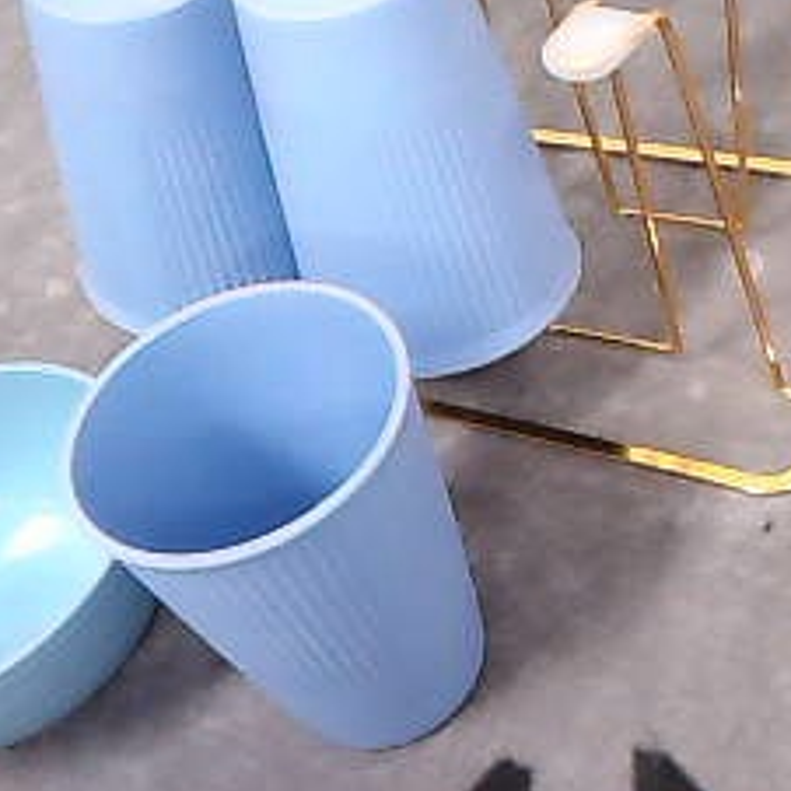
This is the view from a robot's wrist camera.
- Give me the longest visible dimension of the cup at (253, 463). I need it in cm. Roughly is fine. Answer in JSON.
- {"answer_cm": 12}
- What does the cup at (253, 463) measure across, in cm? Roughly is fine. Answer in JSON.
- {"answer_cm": 7}
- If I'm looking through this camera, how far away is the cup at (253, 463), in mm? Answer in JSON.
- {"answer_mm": 392}
